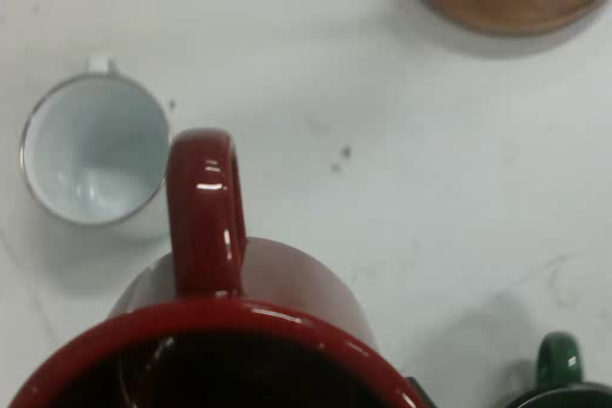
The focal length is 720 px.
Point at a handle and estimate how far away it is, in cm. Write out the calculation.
Location: (559, 362)
Endpoints: (537, 359), (581, 359)
Apparent size = 581 - 537 = 44 px
Actual size ~ 2.3 cm
Depth = focal length * actual size / apparent size = 720 * 2.3 / 44 = 37.6 cm
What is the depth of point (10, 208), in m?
0.48
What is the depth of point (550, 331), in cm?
42.1
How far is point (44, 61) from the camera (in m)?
0.48
